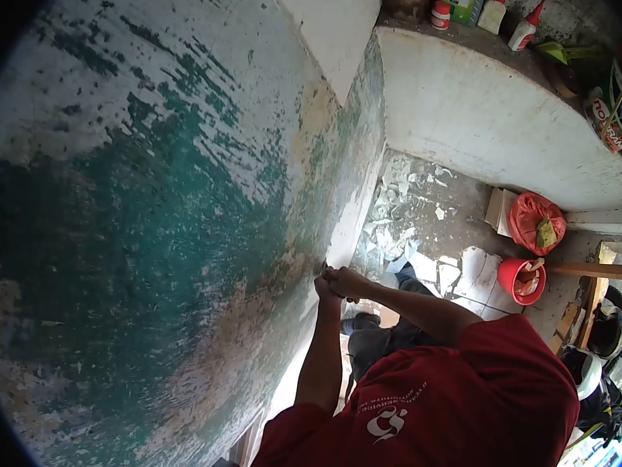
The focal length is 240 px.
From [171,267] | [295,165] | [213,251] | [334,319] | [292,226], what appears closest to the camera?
[171,267]

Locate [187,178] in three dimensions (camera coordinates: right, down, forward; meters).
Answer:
(-0.094, -0.042, 0.161)

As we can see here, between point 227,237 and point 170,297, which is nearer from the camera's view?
point 170,297

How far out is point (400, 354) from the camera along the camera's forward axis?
0.432 meters

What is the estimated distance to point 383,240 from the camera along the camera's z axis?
1.328 m

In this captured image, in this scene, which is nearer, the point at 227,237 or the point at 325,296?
the point at 227,237

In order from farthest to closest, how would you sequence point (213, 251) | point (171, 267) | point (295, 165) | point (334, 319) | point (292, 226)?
point (334, 319) > point (292, 226) > point (295, 165) > point (213, 251) > point (171, 267)

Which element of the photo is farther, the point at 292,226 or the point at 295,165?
the point at 292,226

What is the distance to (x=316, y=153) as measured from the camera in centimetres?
37.9

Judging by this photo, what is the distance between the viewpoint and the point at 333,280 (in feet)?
1.891

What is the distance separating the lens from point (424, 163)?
46.88 inches

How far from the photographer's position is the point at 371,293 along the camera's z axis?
46.4 centimetres

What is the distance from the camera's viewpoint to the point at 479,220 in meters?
1.145

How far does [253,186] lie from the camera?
249mm

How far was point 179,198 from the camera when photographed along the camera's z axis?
0.161m

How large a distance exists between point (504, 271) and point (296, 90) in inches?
54.34

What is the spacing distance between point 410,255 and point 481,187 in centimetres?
60.8

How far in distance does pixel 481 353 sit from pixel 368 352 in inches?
17.22

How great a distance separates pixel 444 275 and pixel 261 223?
1.270 m

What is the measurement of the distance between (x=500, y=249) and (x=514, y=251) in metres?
0.098

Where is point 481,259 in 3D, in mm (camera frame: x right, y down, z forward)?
(1007, 150, 1151)

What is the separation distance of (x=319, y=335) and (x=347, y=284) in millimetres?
129

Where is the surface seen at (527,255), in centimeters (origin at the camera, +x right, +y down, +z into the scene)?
(128.3, 11.8, 98.4)
